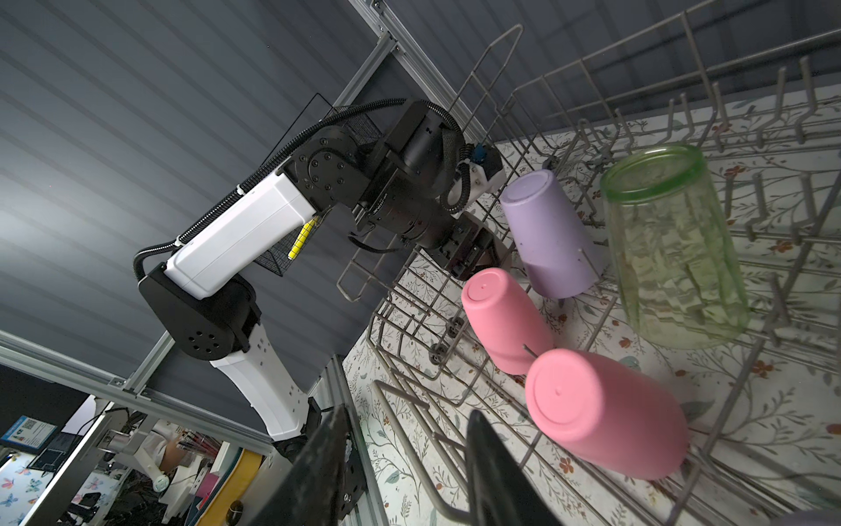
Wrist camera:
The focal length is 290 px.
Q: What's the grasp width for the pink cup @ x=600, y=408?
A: Approximately 6.7 centimeters.
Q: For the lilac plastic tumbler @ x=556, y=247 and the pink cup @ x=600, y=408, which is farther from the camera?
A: The lilac plastic tumbler is more distant.
